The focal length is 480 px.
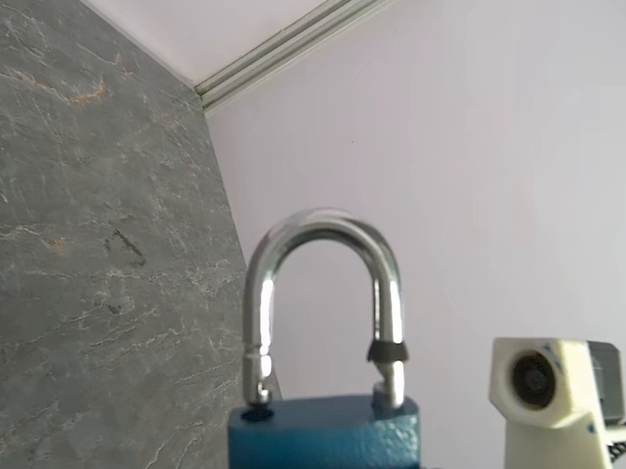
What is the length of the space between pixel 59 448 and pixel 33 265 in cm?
12.0

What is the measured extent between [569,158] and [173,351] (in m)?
0.512

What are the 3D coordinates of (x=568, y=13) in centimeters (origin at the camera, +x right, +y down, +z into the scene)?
(33.3, -27.0, 62.6)

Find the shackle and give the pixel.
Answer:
(320, 285)

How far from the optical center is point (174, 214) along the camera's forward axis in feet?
1.795

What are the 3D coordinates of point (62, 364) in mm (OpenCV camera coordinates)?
(-175, 85, 335)

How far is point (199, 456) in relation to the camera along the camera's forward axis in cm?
42.4

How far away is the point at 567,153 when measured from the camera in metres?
0.601

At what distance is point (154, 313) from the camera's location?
445 mm

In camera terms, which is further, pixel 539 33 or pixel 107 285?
pixel 539 33

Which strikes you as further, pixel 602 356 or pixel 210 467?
pixel 210 467

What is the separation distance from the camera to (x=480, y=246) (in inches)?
24.43

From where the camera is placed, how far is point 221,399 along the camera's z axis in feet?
1.597

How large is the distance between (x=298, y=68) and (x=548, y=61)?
0.356m

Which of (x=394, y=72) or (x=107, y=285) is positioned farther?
(x=394, y=72)

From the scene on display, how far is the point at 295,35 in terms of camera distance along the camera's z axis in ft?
2.437

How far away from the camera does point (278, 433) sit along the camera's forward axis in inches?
3.23

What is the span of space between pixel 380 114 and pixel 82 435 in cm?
53.4
